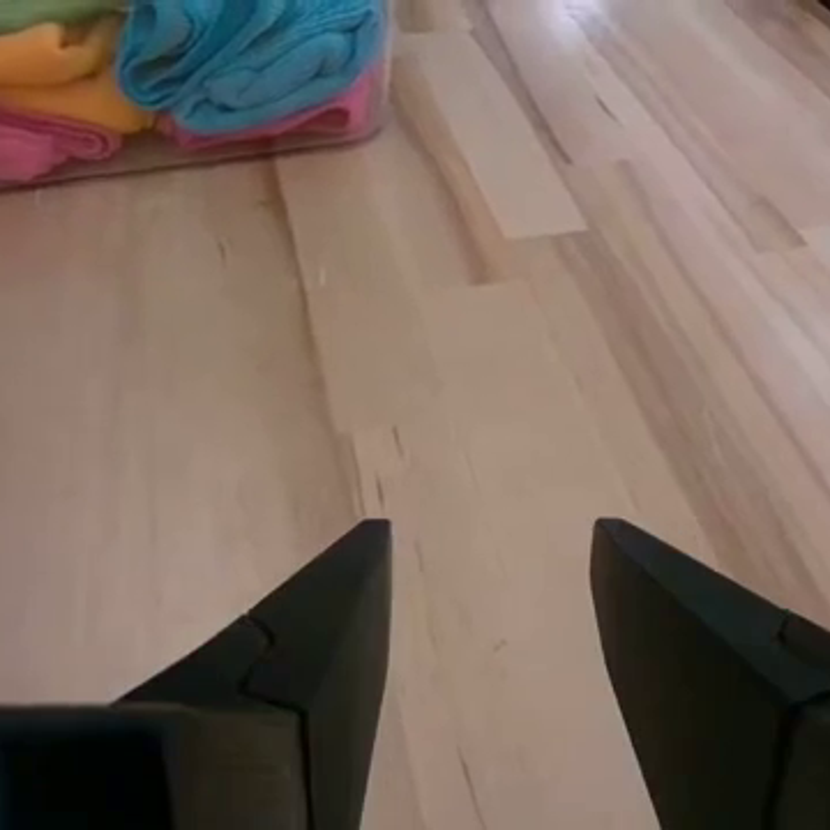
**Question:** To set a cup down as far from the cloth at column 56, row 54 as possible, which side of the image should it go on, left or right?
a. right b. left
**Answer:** a

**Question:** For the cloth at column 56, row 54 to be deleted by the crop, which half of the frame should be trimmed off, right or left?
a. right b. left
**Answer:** b

